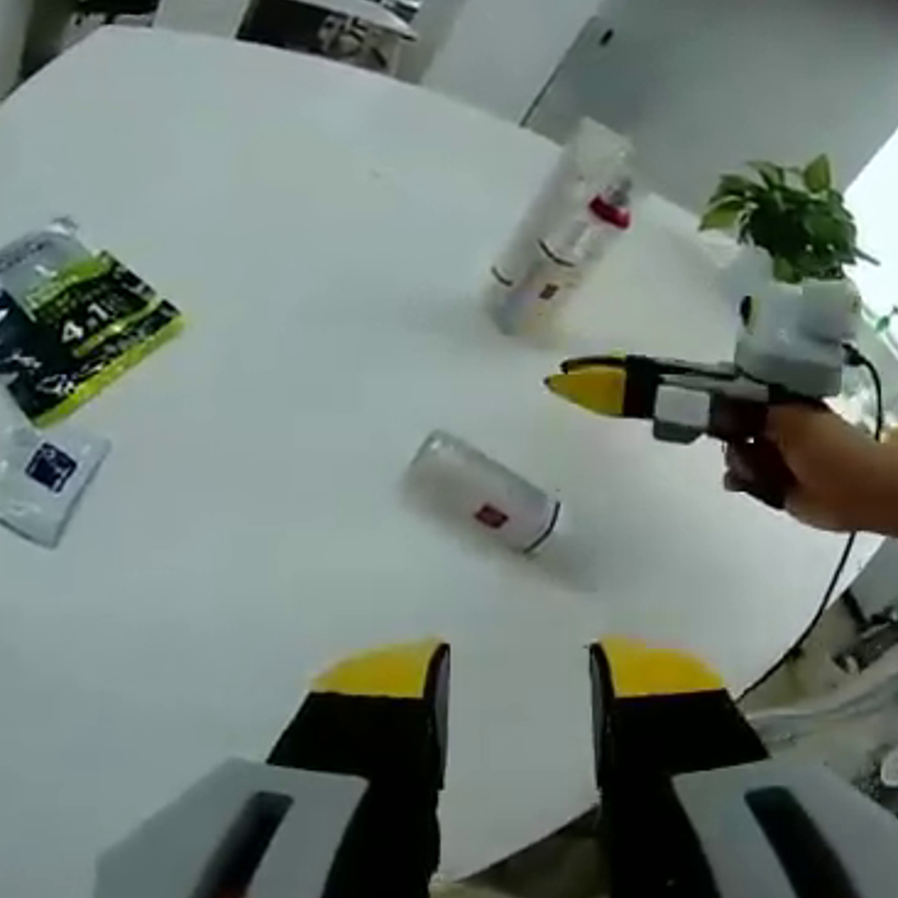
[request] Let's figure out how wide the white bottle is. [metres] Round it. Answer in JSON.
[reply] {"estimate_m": 0.03}
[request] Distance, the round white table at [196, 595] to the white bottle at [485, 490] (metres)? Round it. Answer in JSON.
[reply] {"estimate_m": 0.15}
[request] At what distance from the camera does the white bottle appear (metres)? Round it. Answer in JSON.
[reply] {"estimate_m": 0.27}
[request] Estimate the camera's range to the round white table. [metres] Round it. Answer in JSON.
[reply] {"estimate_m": 0.18}
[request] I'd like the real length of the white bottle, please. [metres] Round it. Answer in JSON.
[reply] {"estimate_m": 0.08}
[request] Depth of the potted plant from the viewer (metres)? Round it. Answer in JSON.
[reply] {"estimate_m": 0.90}
